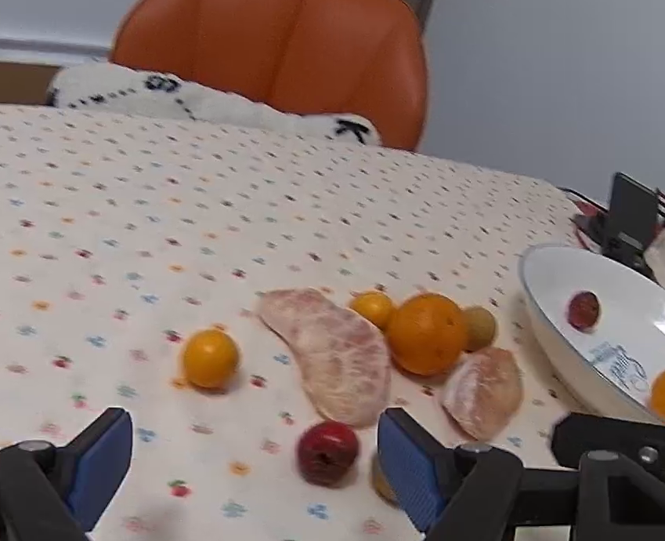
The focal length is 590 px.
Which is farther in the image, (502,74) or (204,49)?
(502,74)

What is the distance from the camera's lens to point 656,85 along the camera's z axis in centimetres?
104.8

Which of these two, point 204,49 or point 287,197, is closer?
point 287,197

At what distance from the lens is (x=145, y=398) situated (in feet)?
0.750

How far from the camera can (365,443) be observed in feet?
0.811

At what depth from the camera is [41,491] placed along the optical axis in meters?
0.077

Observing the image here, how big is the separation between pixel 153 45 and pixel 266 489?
751 millimetres

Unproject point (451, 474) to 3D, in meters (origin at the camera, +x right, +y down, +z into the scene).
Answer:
(0.024, 0.039, 0.107)

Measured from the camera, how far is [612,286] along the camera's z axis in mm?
426

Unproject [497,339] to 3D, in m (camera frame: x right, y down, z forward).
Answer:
(0.105, 0.042, 0.356)

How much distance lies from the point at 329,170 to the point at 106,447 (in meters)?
0.423

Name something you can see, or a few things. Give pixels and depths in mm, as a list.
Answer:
- red fruit (327, 452): 214 mm
- orange chair (274, 47): 859 mm

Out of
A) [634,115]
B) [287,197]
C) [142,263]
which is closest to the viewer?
[142,263]

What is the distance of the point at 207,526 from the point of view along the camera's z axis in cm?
18.7

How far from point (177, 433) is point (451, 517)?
0.163 metres

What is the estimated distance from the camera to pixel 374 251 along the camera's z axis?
407mm

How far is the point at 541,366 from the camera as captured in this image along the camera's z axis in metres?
0.345

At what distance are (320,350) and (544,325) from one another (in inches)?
5.16
